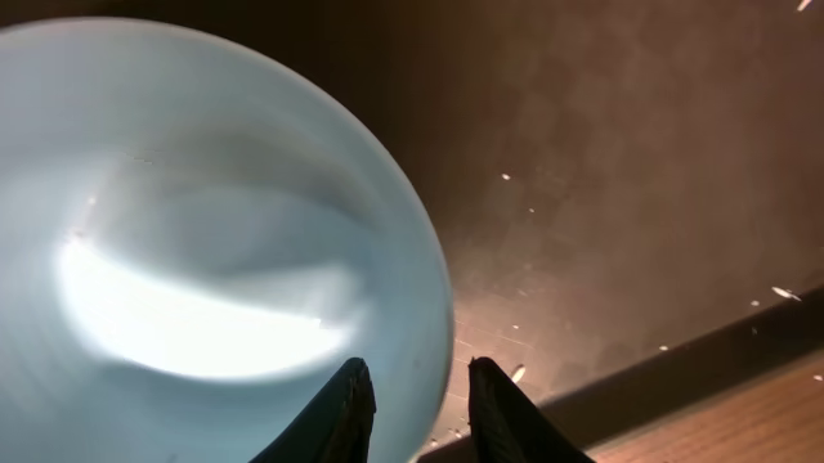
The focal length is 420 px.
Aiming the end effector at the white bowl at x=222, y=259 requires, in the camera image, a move up.
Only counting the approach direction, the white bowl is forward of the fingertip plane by 3.1 centimeters.
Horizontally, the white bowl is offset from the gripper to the left.
